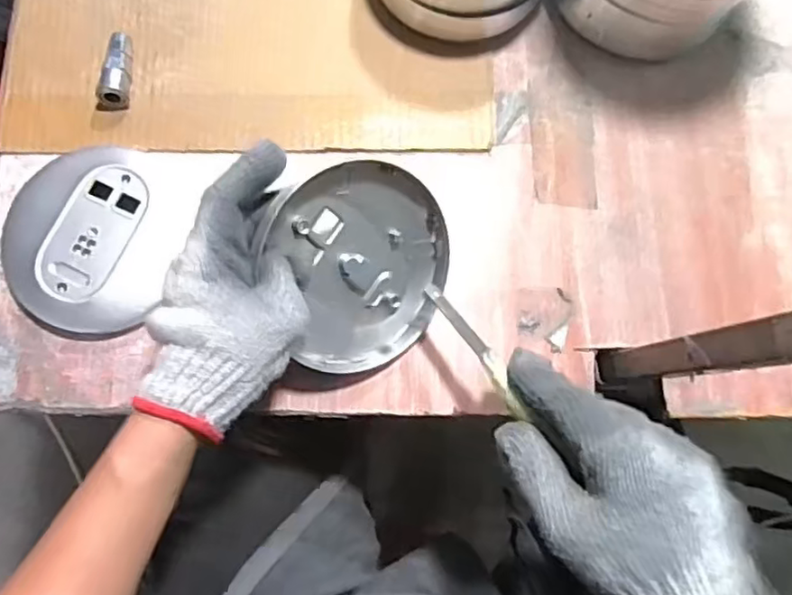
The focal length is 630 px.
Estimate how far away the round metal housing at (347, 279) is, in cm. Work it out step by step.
Edges: (352, 160), (352, 376)
Physical size: about 14.1 cm
Size in the image = 376 - 160 = 216 px
Depth = focal length * physical size / size in the image = 630 * 14.1 / 216 = 41.1 cm
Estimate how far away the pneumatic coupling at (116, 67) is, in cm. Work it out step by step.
Edges: (120, 31), (110, 111)
Physical size: about 6.2 cm
Size in the image = sqrt((120 - 110)^2 + (111 - 31)^2) = 81 px
Depth = focal length * physical size / size in the image = 630 * 6.2 / 81 = 48.2 cm
